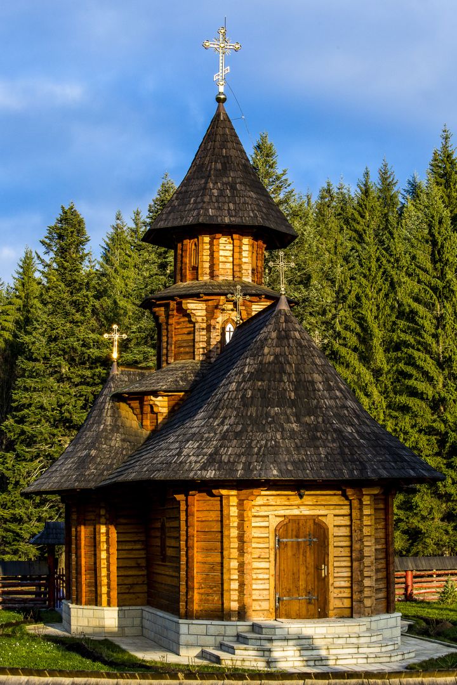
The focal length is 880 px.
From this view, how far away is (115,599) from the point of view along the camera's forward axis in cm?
1764

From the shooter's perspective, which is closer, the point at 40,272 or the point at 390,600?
the point at 390,600

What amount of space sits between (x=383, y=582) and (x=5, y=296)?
4249 centimetres

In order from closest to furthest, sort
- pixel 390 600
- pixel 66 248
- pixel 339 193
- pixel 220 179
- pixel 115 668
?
1. pixel 115 668
2. pixel 390 600
3. pixel 220 179
4. pixel 66 248
5. pixel 339 193

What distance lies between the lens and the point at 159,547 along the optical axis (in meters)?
16.9

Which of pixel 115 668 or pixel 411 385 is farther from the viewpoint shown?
pixel 411 385

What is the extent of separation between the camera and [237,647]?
13461 mm

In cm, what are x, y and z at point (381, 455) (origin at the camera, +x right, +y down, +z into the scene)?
(251, 184, 1439)

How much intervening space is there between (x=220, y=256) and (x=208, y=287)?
103 cm

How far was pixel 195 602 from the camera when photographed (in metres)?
14.7

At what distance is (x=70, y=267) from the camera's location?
36.7m

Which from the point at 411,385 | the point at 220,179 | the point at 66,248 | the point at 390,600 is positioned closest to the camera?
the point at 390,600

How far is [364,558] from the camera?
48.1 ft

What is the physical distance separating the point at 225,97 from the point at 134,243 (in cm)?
3149

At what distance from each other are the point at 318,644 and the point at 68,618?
6655mm

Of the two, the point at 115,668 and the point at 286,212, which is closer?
the point at 115,668

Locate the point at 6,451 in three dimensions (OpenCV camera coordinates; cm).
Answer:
(-1086, 533, 4303)

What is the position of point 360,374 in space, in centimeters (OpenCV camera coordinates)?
(476, 115, 3162)

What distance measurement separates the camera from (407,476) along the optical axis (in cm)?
1405

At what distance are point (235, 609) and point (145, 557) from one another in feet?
12.9

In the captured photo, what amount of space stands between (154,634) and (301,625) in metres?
3.75

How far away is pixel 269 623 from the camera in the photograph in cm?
1405

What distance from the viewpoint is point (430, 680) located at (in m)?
6.39
